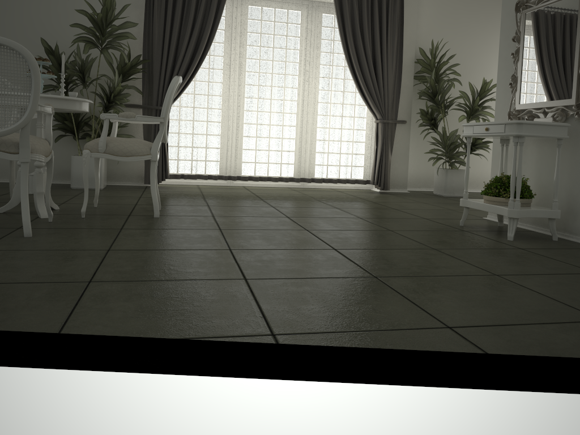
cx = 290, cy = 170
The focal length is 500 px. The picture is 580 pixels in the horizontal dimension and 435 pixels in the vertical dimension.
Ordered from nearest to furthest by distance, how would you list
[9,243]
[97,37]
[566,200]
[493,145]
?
1. [9,243]
2. [566,200]
3. [493,145]
4. [97,37]

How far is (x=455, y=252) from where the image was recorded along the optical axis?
2873 mm

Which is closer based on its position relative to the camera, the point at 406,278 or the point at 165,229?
the point at 406,278

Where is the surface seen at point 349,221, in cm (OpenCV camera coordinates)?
(46, 40, 388)

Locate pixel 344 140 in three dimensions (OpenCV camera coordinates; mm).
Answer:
(712, -395, 6579)

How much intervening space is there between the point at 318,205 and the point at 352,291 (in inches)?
112

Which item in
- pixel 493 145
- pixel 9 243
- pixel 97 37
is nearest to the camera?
pixel 9 243

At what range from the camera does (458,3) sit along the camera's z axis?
283 inches

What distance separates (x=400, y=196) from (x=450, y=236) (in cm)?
282

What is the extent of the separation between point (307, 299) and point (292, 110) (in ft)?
15.2

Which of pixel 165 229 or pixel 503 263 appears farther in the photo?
pixel 165 229

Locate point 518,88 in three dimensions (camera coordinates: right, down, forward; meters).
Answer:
(1.82, -0.65, 3.99)

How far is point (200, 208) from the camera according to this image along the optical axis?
13.9 feet

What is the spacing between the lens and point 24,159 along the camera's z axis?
2748 mm

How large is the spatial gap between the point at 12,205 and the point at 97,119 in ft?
7.46

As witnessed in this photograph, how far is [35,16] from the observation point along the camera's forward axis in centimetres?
570

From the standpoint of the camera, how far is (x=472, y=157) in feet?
24.2

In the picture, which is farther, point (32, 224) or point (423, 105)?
point (423, 105)

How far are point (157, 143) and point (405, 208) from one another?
2549 mm

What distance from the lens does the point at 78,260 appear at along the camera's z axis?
2.29m

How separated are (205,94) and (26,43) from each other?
208cm

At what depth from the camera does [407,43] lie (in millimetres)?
6732

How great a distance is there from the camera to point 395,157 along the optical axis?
6789 millimetres
